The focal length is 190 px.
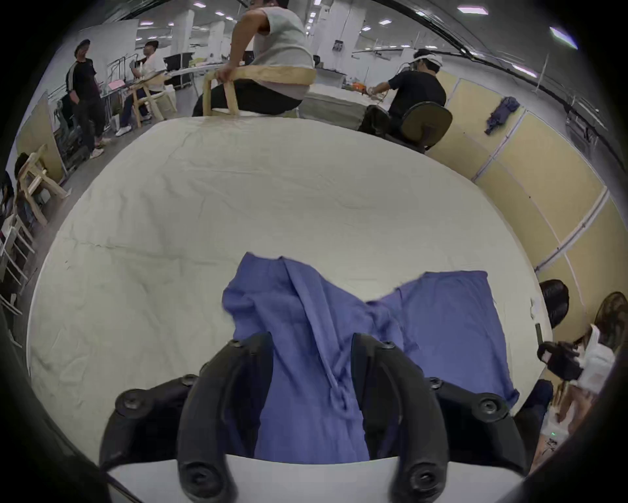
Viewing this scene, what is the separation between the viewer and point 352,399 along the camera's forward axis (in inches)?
6.76

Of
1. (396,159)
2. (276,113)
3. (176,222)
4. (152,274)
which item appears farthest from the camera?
(276,113)

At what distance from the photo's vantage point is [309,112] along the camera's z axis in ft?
4.425

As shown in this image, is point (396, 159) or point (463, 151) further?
point (463, 151)

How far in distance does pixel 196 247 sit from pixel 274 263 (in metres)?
0.123

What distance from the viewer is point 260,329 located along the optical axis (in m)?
0.198

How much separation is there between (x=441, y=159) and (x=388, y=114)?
1027 mm

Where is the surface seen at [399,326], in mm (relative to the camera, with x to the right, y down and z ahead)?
(124, 108, 240)

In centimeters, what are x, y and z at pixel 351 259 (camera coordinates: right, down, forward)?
(6.0, 1.1, 29.5)

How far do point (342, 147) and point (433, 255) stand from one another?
433mm

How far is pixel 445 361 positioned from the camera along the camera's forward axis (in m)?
0.223

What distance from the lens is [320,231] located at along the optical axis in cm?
31.4

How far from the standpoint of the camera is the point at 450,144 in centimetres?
145.5

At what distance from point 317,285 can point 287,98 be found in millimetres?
954

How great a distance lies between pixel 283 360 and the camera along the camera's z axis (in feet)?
0.594

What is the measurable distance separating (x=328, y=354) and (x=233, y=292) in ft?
0.444

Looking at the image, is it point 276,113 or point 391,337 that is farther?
point 276,113

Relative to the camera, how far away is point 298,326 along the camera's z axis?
207mm

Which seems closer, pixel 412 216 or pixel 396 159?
pixel 412 216

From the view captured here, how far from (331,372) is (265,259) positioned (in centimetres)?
17.1

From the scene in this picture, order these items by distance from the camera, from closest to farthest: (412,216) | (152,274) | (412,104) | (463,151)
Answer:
(152,274), (412,216), (412,104), (463,151)

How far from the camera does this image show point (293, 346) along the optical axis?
0.192 metres

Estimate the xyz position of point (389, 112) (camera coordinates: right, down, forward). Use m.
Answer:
(0.572, -1.073, 1.084)
